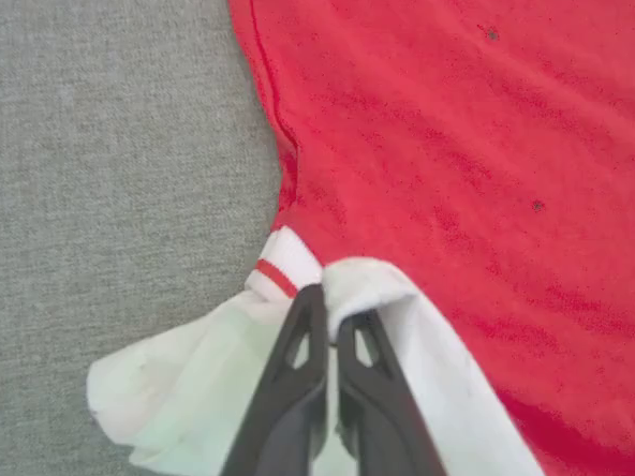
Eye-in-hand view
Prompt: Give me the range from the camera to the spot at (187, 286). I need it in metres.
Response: 0.15

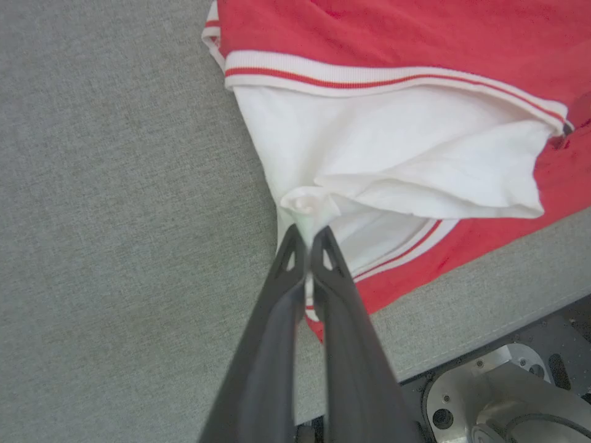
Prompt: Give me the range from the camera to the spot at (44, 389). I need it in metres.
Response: 0.17

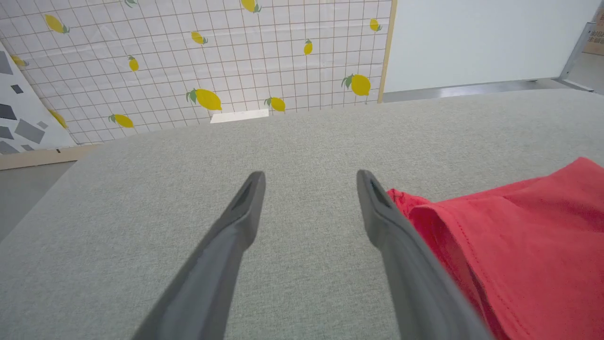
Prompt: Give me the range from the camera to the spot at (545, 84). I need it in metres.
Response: 1.31

